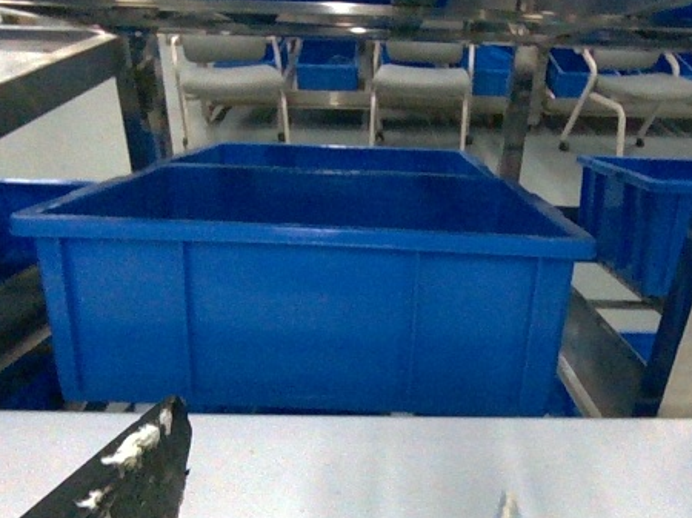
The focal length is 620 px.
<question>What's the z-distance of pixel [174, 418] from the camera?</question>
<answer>9.3 centimeters</answer>
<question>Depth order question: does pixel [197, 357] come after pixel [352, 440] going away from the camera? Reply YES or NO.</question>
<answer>YES</answer>
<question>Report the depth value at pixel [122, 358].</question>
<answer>55.0 centimeters</answer>
